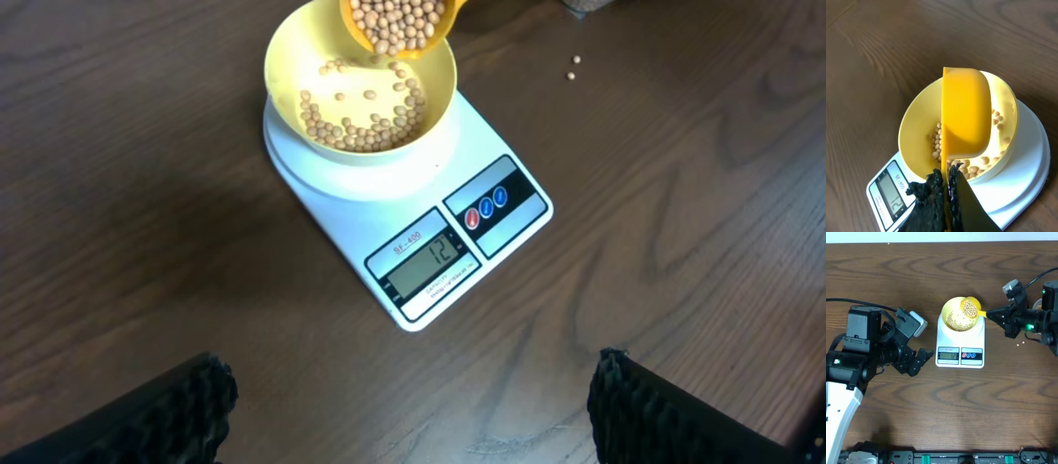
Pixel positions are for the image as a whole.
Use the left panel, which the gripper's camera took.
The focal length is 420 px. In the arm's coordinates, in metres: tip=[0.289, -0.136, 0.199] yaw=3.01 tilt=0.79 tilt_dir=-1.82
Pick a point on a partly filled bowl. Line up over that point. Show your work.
Partly filled bowl: at (287, 64)
Where the gripper would land: (379, 377)
Offset right in the image ≈ -0.069 m
Offset up in the image ≈ 0.193 m
Image right, in the arm's axes = (cos(yaw), sin(yaw)) = (cos(3.01), sin(3.01)) = (-0.991, 0.131)
Image up, in the arm's axes = (-sin(yaw), cos(yaw)) = (-0.131, -0.991)
Move = offset right · image right + offset up · image up = -0.069 · (-0.991, 0.131) + 0.193 · (-0.131, -0.991) = (0.043, -0.200) m
New position = tip + move = (0.289, -0.136) + (0.043, -0.200) = (0.332, -0.336) m
Length of the move = √(0.043² + (-0.200)²) = 0.205 m
Lined up before moving (within 0.02 m)? 0.205 ≥ 0.02, so no
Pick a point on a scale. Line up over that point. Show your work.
Scale: at (339, 205)
Where the gripper would land: (379, 377)
Offset right in the image ≈ -0.033 m
Offset up in the image ≈ 0.115 m
Image right, in the arm's axes = (cos(yaw), sin(yaw)) = (cos(3.01), sin(3.01)) = (-0.991, 0.131)
Image up, in the arm's axes = (-sin(yaw), cos(yaw)) = (-0.131, -0.991)
Move = offset right · image right + offset up · image up = -0.033 · (-0.991, 0.131) + 0.115 · (-0.131, -0.991) = (0.018, -0.118) m
New position = tip + move = (0.289, -0.136) + (0.018, -0.118) = (0.307, -0.254) m
Length of the move = √(0.018² + (-0.118)²) = 0.119 m
Lined up before moving (within 0.02 m)? 0.119 ≥ 0.02, so no
